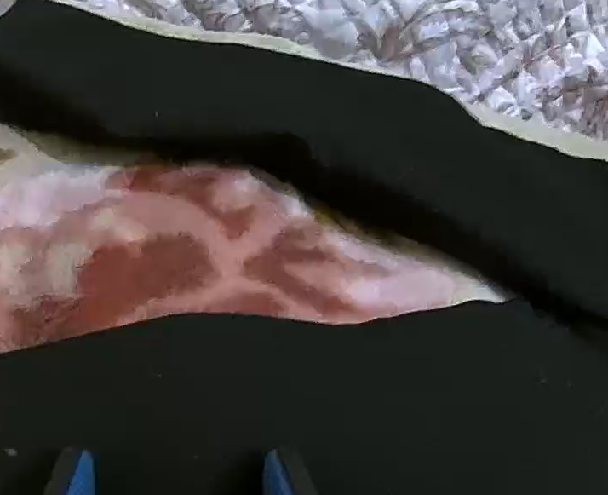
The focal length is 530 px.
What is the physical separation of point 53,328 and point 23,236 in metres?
0.05

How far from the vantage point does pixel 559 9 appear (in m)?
0.44

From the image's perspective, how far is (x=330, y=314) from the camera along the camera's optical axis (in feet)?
0.60

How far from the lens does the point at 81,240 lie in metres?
0.18

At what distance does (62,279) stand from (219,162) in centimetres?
9.2

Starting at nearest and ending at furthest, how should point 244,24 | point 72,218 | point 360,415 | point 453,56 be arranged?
1. point 360,415
2. point 72,218
3. point 244,24
4. point 453,56

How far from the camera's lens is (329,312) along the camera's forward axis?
0.606 ft

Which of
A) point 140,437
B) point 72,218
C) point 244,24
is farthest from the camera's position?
point 244,24

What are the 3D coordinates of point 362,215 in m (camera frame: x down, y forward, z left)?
(-0.014, 0.236, -0.027)

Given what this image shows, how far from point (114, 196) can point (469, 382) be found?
153 millimetres

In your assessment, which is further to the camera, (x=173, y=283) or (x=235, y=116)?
(x=235, y=116)

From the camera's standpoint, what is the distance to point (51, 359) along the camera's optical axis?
132 mm

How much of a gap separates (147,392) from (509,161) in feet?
0.78

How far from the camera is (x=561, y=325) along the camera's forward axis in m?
0.22

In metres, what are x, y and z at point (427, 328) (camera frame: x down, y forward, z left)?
(0.028, 0.185, -0.045)

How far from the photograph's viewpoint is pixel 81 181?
209 mm

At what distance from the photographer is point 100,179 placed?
0.695 feet

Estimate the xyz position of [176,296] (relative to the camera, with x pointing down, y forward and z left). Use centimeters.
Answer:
(1.5, 16.1, 4.0)

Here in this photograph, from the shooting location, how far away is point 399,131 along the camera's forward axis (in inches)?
10.20

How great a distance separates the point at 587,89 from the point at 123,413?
21.93 inches

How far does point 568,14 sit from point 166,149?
1.474ft

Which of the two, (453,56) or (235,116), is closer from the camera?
(235,116)

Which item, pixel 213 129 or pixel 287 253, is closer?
pixel 287 253
